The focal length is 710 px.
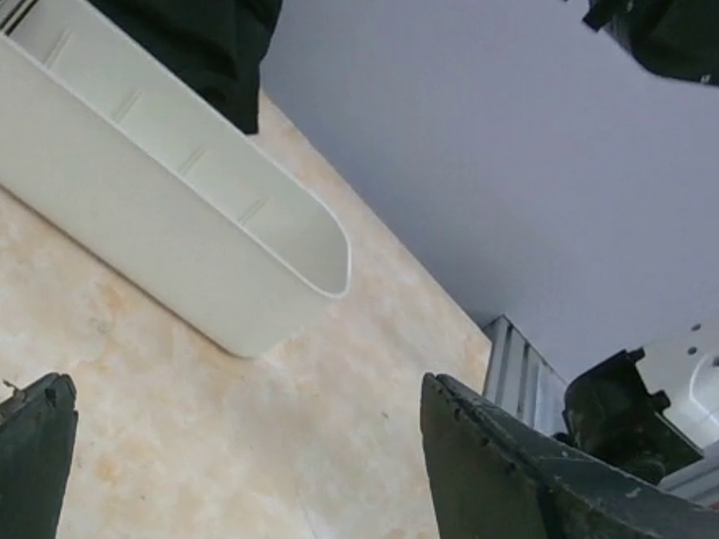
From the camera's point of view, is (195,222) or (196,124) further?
(196,124)

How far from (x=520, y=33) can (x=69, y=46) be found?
0.496 meters

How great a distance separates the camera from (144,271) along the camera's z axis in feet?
1.332

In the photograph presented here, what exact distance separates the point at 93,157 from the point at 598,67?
0.571 metres

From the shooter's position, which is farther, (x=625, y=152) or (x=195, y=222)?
(x=625, y=152)

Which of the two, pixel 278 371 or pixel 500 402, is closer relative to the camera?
pixel 278 371

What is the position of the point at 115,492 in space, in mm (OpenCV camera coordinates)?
(-115, 105, 315)

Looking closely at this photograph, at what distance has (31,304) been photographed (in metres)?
0.344

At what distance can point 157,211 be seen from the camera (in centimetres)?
38.1

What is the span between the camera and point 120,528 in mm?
305

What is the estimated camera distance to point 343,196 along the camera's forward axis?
760 millimetres

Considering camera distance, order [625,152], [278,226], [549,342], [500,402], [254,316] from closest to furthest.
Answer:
[254,316] < [278,226] < [500,402] < [625,152] < [549,342]

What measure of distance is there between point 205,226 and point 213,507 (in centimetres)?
15.1

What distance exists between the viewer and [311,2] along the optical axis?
31.45 inches

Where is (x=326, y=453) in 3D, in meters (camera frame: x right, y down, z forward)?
(-0.023, 0.120, 0.460)

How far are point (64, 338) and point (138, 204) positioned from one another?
0.084 meters

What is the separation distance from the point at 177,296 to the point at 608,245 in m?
0.565

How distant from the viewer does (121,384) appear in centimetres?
36.0

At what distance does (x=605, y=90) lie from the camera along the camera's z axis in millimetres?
775

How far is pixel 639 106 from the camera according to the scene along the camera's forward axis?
2.534 ft

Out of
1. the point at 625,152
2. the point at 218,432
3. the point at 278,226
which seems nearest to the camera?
the point at 218,432

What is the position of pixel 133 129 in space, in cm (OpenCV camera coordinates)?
(-14.9, -9.2, 45.1)

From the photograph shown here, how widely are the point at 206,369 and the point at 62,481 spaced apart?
0.294 m
